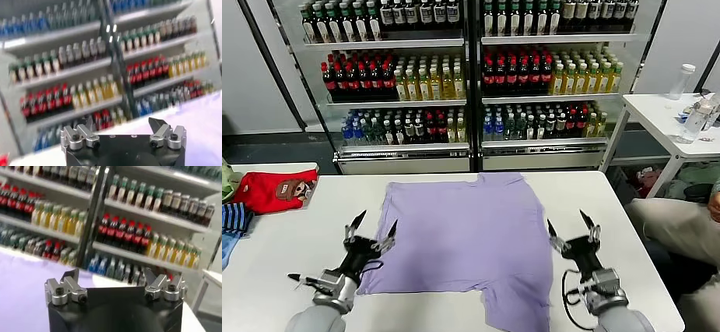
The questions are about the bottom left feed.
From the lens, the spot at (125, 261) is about 159.4 cm away.
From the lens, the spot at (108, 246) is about 136.5 cm away.
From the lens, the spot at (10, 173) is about 134.1 cm away.
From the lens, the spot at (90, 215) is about 124.7 cm away.
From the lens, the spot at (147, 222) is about 163.3 cm away.
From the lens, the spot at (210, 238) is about 131.9 cm away.
